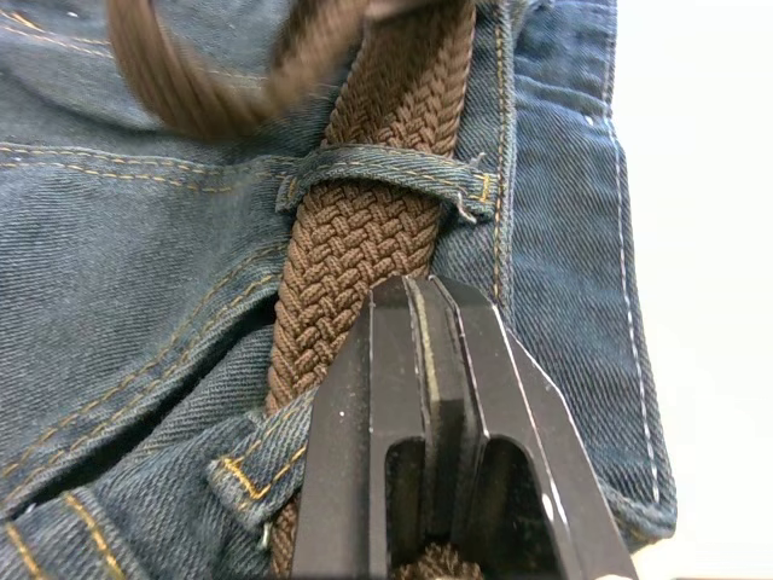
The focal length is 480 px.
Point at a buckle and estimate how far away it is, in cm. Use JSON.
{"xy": [443, 440], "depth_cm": 6.0}
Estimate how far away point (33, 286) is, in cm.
10.6
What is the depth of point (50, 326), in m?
0.10
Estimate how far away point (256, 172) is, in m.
0.12
